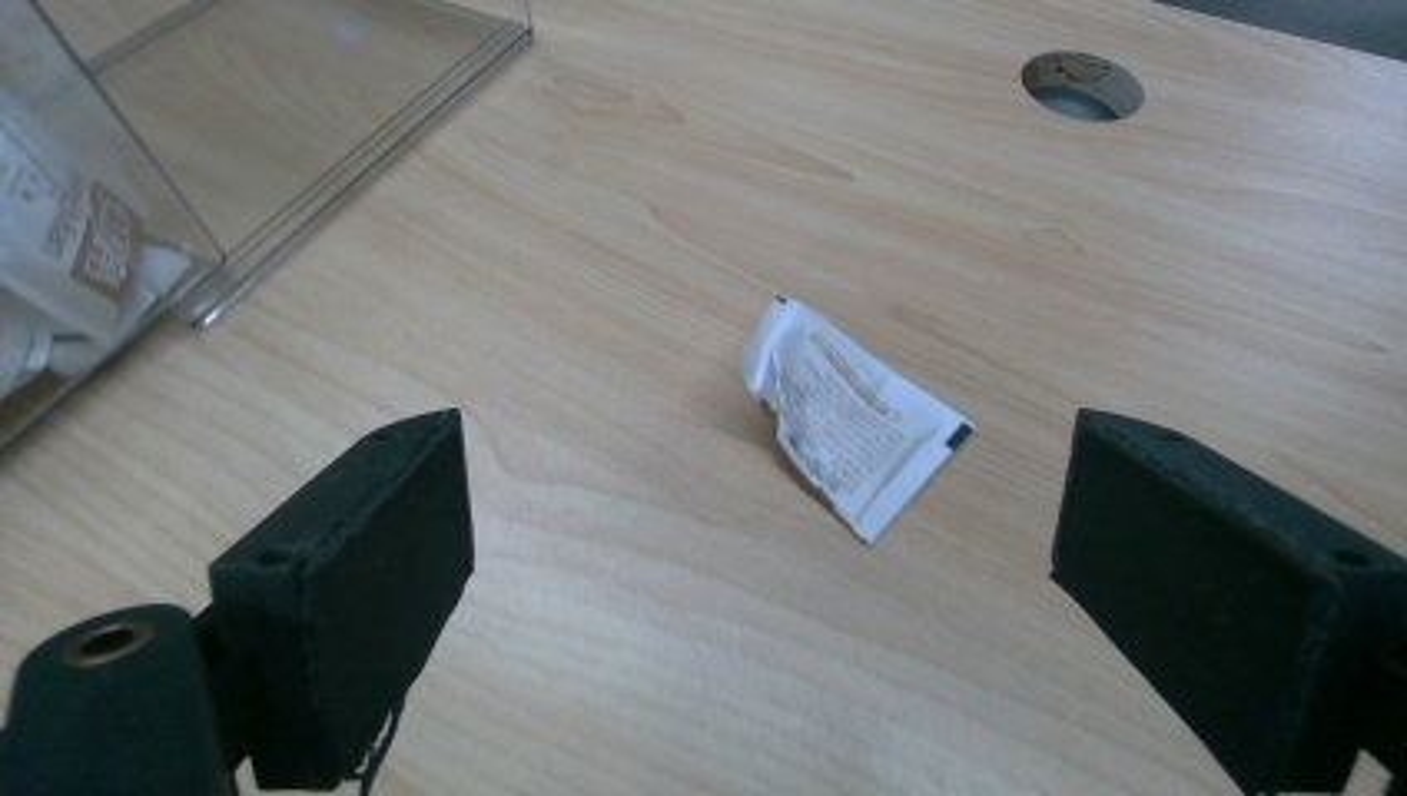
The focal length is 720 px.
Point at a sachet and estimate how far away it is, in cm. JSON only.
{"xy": [854, 416], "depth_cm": 19.3}
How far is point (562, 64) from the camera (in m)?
0.306
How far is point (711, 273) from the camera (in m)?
0.240
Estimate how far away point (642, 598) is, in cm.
18.0
